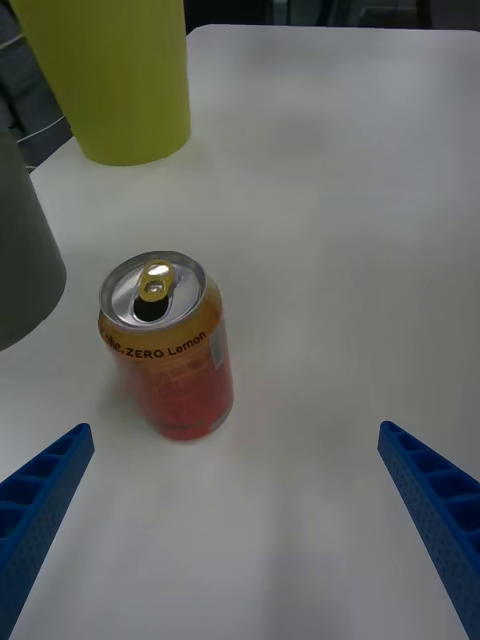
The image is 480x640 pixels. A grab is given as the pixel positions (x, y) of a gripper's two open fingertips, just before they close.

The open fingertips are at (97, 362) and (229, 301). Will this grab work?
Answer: Yes

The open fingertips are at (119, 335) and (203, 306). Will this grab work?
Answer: No

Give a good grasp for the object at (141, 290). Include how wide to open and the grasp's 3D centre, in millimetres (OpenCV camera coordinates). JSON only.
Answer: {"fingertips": [[86, 352], [239, 306]], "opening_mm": 87, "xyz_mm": [-40, 4, 217]}

